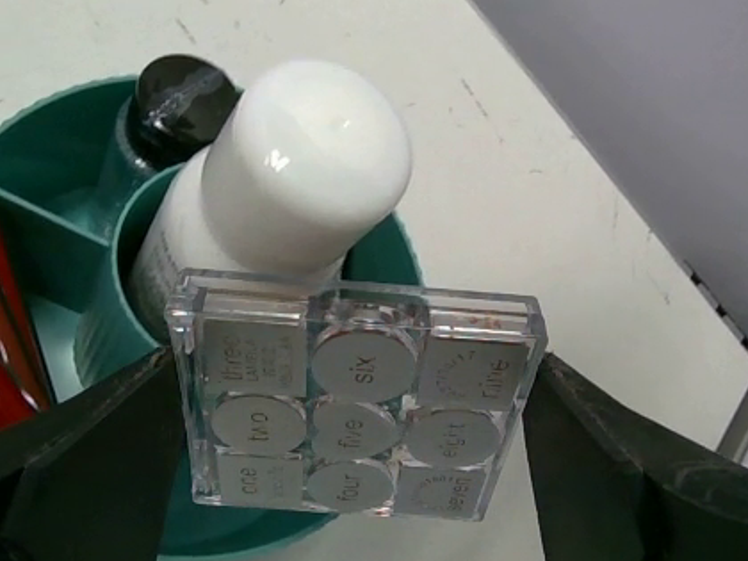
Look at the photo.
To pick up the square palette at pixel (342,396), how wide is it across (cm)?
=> 6.8 centimetres
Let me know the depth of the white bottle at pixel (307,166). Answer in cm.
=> 12.5 centimetres
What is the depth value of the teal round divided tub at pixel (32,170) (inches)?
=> 8.7 inches
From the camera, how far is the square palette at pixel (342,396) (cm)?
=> 13.7 centimetres
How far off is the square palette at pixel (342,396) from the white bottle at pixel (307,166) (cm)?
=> 4.5 centimetres
